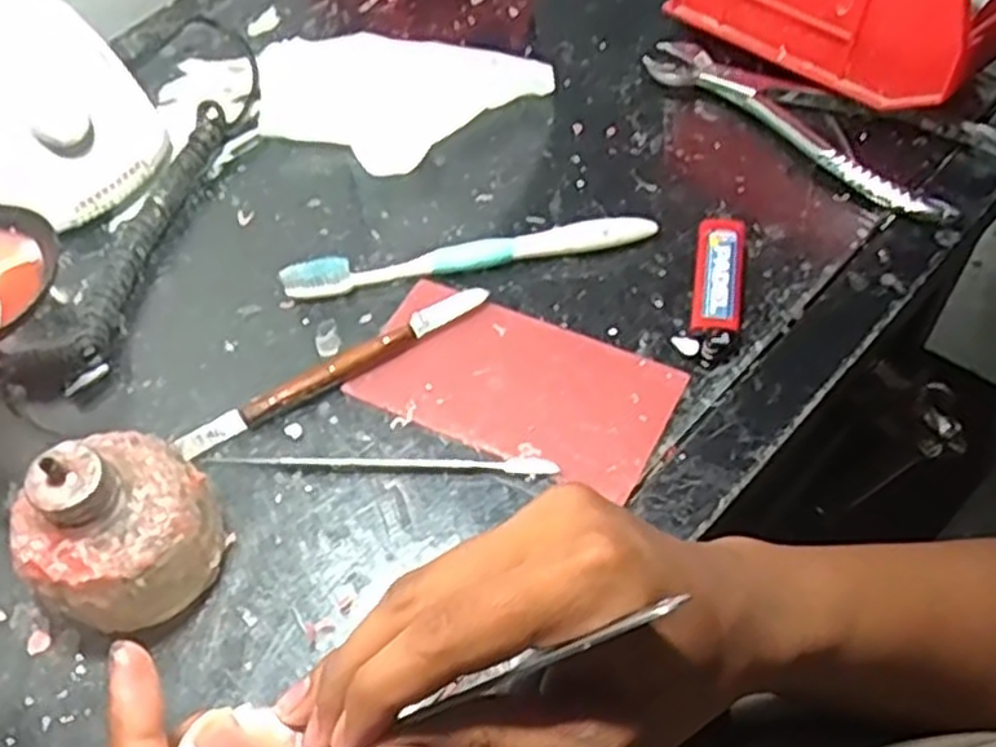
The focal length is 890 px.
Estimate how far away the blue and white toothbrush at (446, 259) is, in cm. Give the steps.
Opposite edges: (280, 285), (654, 220)
True size across the line of sight ~ 19.0 cm
Size in the image = sqrt((654 - 280)**2 + (285 - 220)**2) = 380 px
Depth = focal length * true size / size in the image = 890 * 19.0 / 380 = 44.5 cm
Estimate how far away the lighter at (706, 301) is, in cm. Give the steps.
Opposite edges: (736, 219), (701, 364)
True size across the line of sight ~ 7.2 cm
Size in the image = sqrt((736 - 701)**2 + (364 - 219)**2) = 149 px
Depth = focal length * true size / size in the image = 890 * 7.2 / 149 = 43.0 cm
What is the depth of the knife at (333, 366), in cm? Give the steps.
Opposite edges: (180, 453), (487, 290)
True size across the line of sight ~ 16.4 cm
Size in the image = sqrt((487 - 180)**2 + (453 - 290)**2) = 348 px
Depth = focal length * true size / size in the image = 890 * 16.4 / 348 = 41.9 cm
